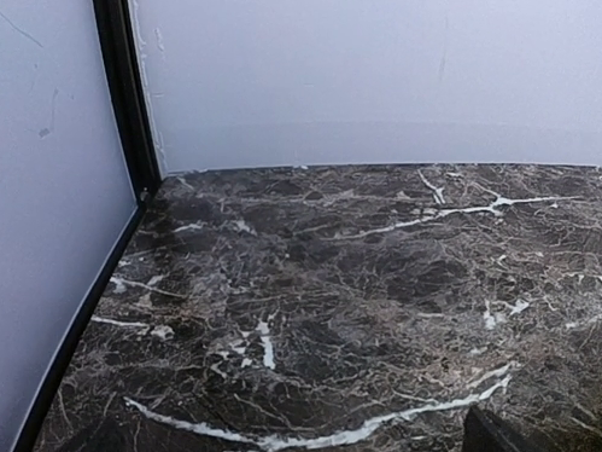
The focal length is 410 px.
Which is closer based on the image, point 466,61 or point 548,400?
point 548,400

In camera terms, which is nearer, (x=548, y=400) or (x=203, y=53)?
(x=548, y=400)

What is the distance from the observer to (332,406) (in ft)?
0.692

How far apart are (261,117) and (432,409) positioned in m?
0.358

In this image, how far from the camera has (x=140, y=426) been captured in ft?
0.654

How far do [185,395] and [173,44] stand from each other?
1.195 feet

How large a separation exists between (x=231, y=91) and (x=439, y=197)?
252 millimetres

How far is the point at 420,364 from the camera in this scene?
0.760ft

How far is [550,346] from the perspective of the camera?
23.0cm

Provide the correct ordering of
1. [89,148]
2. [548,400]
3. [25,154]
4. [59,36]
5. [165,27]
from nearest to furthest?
1. [548,400]
2. [25,154]
3. [59,36]
4. [89,148]
5. [165,27]

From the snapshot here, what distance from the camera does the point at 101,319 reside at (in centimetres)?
26.9

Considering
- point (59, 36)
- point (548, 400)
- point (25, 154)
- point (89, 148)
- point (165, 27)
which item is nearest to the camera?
point (548, 400)

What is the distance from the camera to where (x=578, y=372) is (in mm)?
210

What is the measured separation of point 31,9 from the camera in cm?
26.1

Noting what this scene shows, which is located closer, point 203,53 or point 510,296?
point 510,296

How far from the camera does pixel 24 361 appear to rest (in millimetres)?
246

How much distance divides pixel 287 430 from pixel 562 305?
0.697 feet

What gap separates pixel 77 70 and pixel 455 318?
0.395m

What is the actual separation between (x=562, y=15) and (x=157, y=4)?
46.5 centimetres

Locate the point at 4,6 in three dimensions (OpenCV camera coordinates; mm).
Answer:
(-222, -166, 225)

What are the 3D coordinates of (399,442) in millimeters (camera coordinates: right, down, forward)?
(52, 111, 190)

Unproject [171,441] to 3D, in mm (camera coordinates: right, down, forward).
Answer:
(-68, 115, 193)

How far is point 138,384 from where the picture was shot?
8.79 inches
